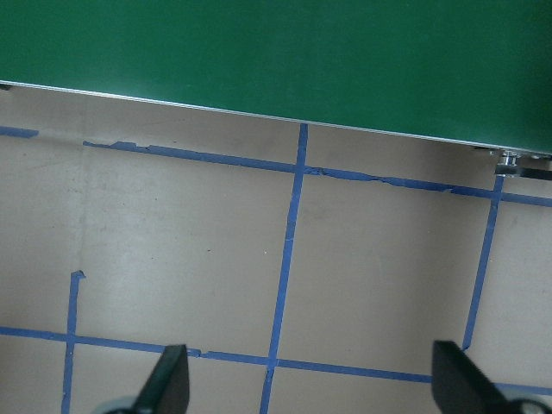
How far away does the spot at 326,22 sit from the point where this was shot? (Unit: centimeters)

I'd say 38.3 centimeters.

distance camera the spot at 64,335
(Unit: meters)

I'd say 0.490 meters.

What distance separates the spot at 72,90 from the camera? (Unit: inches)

Looks like 15.2 inches.

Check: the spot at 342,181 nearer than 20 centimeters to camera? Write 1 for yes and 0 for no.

0

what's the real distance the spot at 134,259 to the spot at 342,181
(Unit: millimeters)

Best guess: 266 millimeters.

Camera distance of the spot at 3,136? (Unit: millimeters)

The camera is 459 millimeters from the spot at 3,136.

